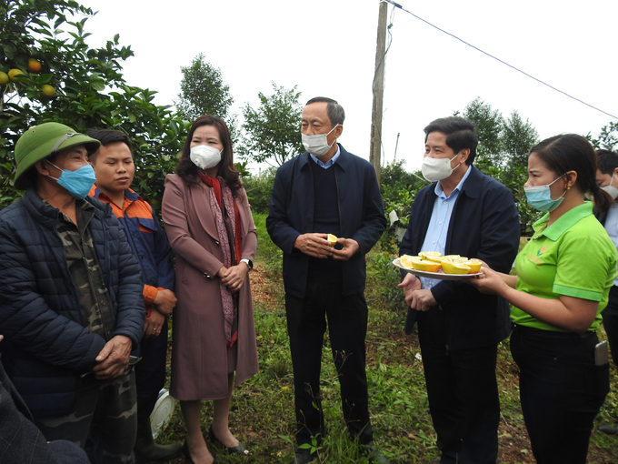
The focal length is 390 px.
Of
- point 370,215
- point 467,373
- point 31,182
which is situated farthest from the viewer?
point 370,215

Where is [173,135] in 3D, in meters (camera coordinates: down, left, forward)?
(-0.78, 1.09, 3.17)

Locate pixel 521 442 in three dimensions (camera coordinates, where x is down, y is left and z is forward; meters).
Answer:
(1.56, -1.57, 2.92)

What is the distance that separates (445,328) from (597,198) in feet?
3.49

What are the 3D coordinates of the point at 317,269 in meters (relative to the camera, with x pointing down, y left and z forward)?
(0.25, -0.06, 2.60)

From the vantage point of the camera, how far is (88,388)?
5.88ft

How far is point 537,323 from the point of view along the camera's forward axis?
192 cm

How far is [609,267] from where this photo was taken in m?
1.76

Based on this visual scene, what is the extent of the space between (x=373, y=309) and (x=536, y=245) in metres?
3.61

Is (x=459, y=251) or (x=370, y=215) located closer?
(x=459, y=251)

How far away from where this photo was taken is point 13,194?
2350mm

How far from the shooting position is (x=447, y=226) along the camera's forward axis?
2.39 m

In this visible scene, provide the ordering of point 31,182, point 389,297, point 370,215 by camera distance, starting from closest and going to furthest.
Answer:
point 31,182
point 370,215
point 389,297

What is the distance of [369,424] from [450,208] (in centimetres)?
152

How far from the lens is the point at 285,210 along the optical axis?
2770 mm

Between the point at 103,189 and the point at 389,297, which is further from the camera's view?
the point at 389,297

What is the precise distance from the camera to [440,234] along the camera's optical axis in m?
2.43

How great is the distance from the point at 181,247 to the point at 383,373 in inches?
94.0

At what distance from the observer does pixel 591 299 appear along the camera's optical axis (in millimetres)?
1719

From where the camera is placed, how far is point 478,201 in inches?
88.2

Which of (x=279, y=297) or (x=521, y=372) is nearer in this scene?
(x=521, y=372)

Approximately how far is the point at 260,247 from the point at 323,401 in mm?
5901

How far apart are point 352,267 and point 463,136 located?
3.40ft
